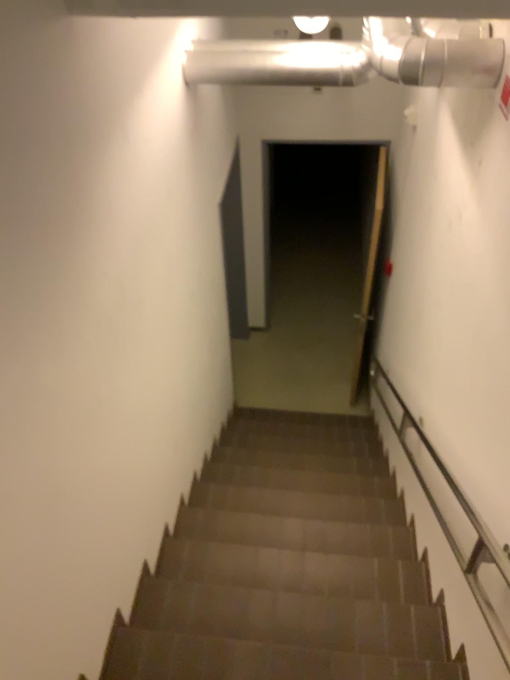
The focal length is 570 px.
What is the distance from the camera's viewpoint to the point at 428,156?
9.84 ft

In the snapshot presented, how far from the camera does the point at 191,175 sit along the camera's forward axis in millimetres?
2775

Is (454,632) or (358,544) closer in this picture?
(454,632)

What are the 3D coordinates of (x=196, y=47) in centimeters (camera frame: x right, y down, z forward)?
(-27, -136, 273)

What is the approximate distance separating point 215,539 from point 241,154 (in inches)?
119

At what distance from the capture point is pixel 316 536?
2.78 metres

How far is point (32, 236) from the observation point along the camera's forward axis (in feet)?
4.19

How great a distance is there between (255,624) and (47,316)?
4.64ft

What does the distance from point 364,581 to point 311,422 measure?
2.10m

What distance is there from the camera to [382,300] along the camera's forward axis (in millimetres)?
4508

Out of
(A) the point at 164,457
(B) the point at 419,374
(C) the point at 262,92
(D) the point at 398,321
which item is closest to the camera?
(A) the point at 164,457

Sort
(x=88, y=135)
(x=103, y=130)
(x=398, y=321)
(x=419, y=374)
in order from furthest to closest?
1. (x=398, y=321)
2. (x=419, y=374)
3. (x=103, y=130)
4. (x=88, y=135)

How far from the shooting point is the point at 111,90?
1713 millimetres

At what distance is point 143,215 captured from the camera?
211cm

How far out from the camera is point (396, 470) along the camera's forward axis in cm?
341

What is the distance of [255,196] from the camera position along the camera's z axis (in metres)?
4.74

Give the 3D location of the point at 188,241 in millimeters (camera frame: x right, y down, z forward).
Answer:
(-320, -447, 2807)

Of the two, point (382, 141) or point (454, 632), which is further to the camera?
point (382, 141)

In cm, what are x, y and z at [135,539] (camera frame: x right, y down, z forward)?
(-45, 79, 218)

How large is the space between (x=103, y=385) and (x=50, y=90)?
853mm

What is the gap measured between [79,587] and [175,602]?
26.2 inches

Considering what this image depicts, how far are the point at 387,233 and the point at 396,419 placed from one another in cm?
162

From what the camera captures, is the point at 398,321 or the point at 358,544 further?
the point at 398,321
